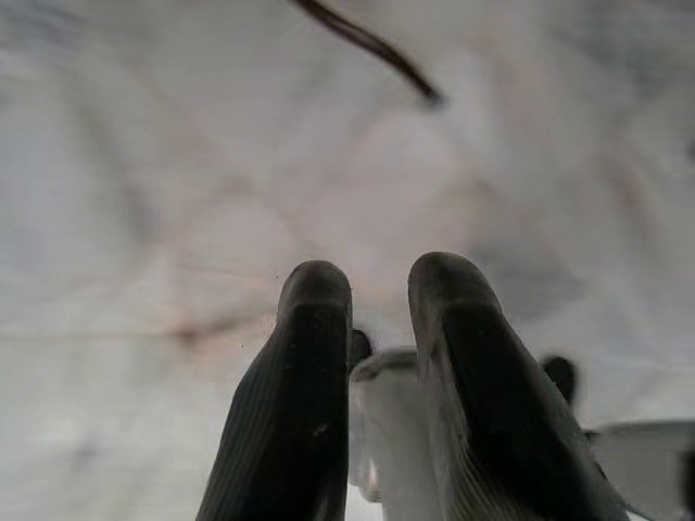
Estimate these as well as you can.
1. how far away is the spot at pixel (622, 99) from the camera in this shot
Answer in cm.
88 centimetres
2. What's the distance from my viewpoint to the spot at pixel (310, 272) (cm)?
9 centimetres
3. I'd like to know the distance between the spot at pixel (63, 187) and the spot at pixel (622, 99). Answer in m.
1.12 metres
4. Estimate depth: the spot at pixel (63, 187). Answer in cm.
87 centimetres
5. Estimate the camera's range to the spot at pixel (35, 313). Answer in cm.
81 centimetres
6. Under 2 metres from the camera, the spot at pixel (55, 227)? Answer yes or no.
Yes
